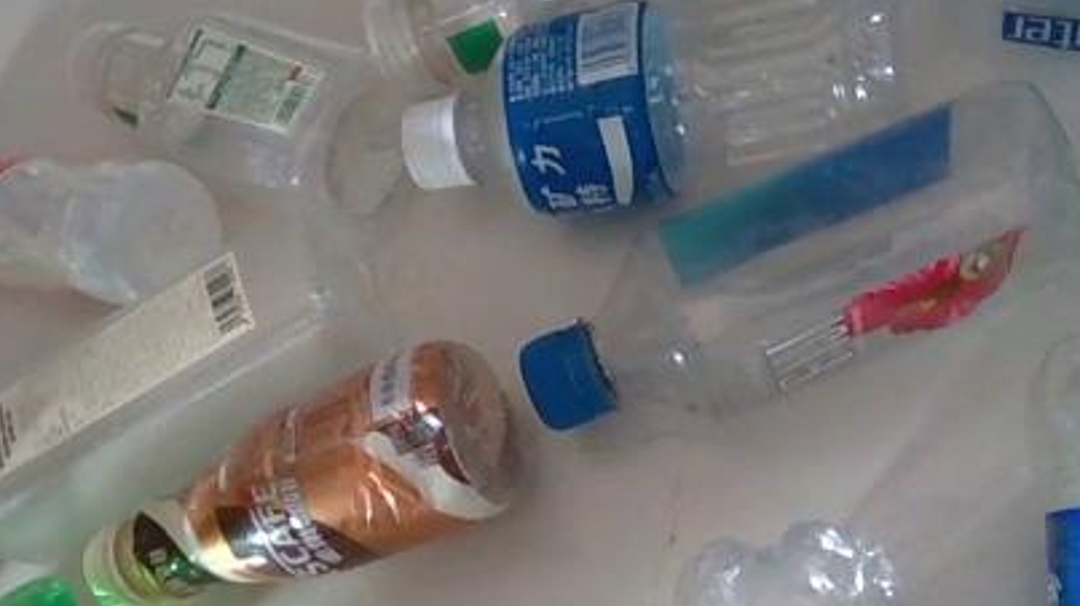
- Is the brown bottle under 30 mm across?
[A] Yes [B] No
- [B]
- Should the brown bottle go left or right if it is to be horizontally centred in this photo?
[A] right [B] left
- [A]
